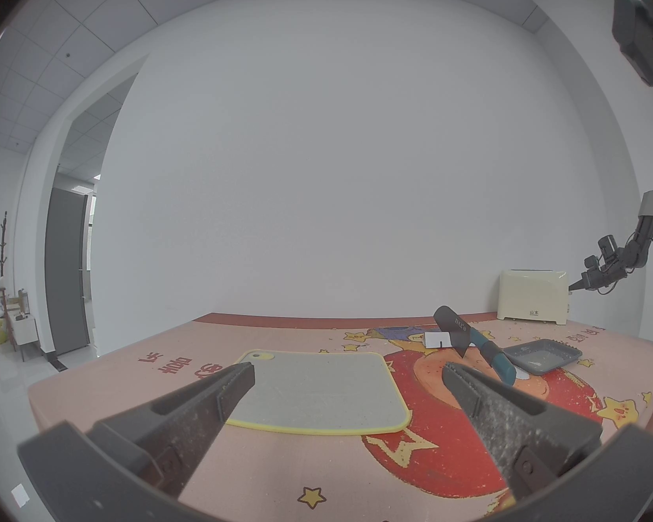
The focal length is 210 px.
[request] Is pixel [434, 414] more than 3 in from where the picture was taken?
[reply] yes
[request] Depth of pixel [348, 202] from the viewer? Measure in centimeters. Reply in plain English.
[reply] Along the camera's viewing axis, pixel [348, 202] is 62.6 cm out.
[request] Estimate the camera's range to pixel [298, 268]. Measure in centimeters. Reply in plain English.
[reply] Measured from the camera, pixel [298, 268] is 63.8 cm away.
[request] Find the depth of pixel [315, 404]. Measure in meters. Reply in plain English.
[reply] From where the picture was taken, pixel [315, 404] is about 0.217 m away.
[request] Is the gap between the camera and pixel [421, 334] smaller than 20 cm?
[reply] no
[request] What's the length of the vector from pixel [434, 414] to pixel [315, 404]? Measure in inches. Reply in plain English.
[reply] The distance from pixel [434, 414] to pixel [315, 404] is 5.6 in.
